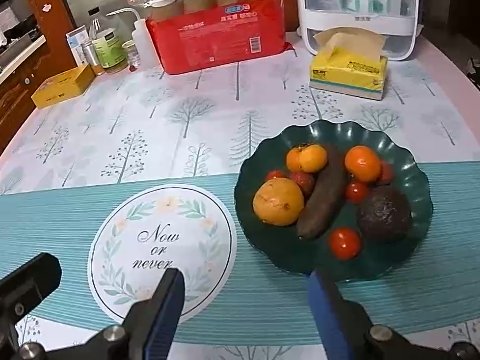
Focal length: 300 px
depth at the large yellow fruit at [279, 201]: 31.1 cm
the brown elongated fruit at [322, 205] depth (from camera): 31.2 cm
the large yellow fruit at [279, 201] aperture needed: 5.1 cm
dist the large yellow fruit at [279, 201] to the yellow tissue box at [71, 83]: 66.5 cm
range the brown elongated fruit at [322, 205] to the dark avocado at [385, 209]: 6.8 cm
